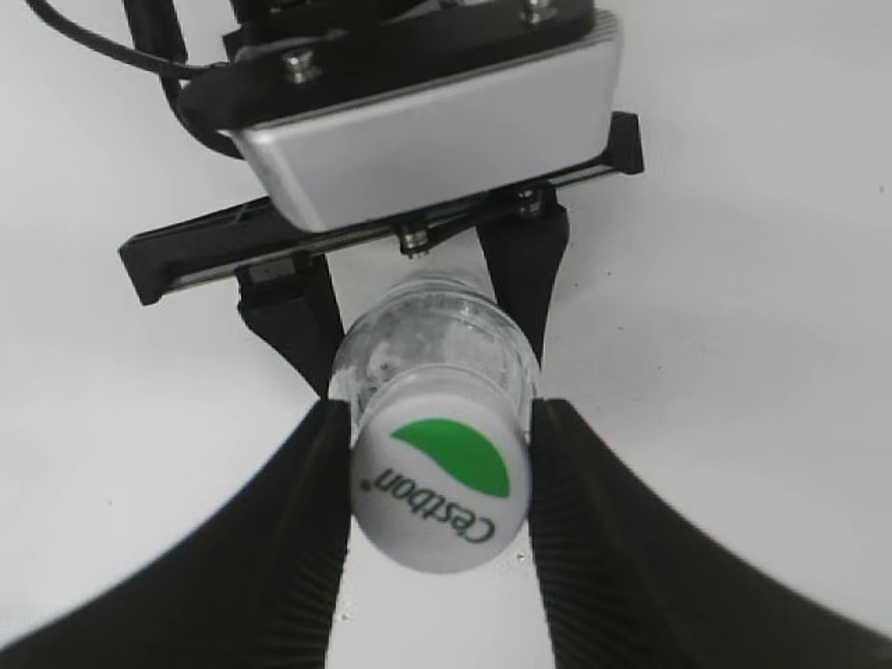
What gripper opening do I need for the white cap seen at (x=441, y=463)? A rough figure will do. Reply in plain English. It measures about 3 cm.
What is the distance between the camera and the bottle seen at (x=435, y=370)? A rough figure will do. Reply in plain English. 12 cm, roughly.
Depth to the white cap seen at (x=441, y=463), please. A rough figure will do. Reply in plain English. Depth: 11 cm.
